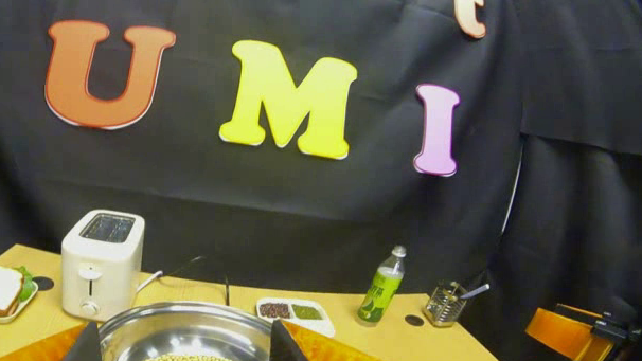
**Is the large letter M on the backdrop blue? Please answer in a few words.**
No, it is yellow.

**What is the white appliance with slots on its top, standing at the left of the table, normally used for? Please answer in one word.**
Toasting

**Which object, the white toaster located at <102, 263> or the small divided dish located at <296, 312>, has more distance to the camera?**
the small divided dish

**From this vantage point, how far off is the green bottle located at <382, 284>? No need to be exact.**
66 centimeters

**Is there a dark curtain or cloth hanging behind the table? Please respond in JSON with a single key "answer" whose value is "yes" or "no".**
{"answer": "yes"}

**Can you tell how far point <135, 276> is from the camera? No need to be exact.**
51 centimeters

